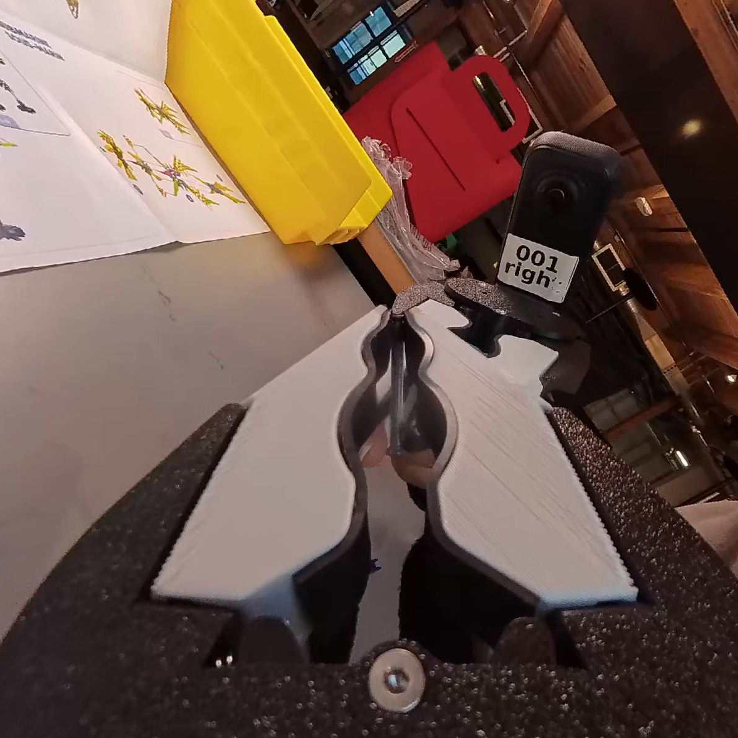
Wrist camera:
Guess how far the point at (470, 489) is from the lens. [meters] Approx. 0.079 meters
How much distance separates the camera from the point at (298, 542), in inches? Approx. 2.8 inches
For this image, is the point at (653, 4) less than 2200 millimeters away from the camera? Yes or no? No
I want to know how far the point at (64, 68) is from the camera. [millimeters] Approx. 300 millimeters
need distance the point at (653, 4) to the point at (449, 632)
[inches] Approx. 171.9 inches
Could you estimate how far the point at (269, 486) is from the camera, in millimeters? Approx. 81 millimeters
